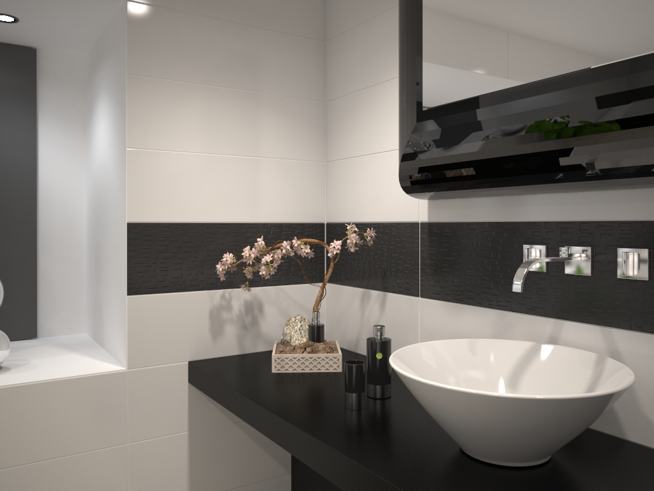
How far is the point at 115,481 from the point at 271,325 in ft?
2.75

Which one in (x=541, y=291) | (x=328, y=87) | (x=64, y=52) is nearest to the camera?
(x=541, y=291)

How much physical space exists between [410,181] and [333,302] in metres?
0.90

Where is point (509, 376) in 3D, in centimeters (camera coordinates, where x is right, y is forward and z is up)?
(50, 156, -41)

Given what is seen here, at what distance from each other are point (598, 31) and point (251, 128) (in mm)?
1504

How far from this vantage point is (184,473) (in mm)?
2268

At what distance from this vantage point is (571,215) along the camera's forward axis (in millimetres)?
1568

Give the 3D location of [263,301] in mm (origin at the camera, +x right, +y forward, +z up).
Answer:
(-276, 2456, -323)

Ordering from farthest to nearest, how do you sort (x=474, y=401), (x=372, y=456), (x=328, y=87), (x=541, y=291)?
1. (x=328, y=87)
2. (x=541, y=291)
3. (x=372, y=456)
4. (x=474, y=401)

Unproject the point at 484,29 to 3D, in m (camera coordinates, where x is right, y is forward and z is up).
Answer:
(0.42, 1.49, 0.52)

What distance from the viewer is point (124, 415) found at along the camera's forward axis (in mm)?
2144

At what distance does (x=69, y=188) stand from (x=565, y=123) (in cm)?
237

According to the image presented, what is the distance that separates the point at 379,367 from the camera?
1.78 meters

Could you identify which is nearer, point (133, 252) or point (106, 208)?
point (133, 252)

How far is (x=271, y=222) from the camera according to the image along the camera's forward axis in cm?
248

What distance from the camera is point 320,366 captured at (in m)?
2.11

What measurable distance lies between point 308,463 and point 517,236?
2.93ft

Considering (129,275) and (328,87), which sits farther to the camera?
(328,87)

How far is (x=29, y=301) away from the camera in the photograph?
2.70 meters

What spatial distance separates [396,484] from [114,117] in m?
1.80

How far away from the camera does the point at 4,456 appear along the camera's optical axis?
193cm

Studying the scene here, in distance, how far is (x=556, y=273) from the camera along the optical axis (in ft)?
5.28

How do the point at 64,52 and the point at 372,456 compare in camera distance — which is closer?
the point at 372,456
